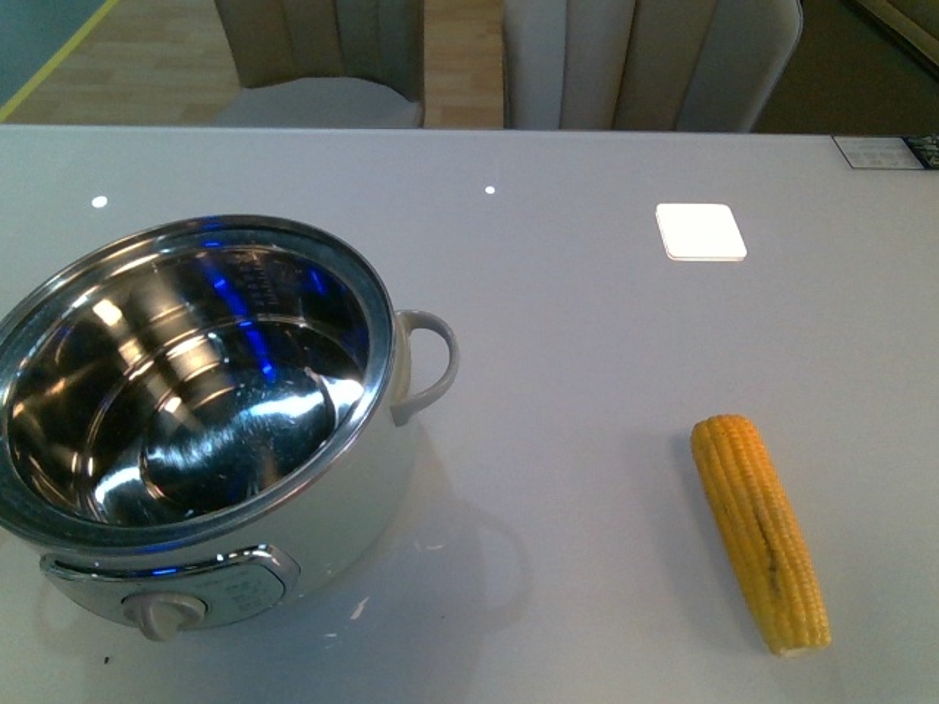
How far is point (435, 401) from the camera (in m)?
0.33
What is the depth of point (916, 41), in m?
1.24
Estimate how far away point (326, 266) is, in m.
0.39
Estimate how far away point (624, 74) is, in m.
1.12
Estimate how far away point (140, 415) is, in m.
0.42
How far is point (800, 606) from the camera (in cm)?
34.1
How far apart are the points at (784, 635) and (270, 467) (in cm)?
34.6
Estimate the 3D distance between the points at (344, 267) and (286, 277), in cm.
6.1
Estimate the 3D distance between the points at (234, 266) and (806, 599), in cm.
40.7
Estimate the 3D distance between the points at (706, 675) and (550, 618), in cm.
10.2
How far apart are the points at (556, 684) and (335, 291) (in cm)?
28.7
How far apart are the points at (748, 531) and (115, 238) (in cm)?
46.1
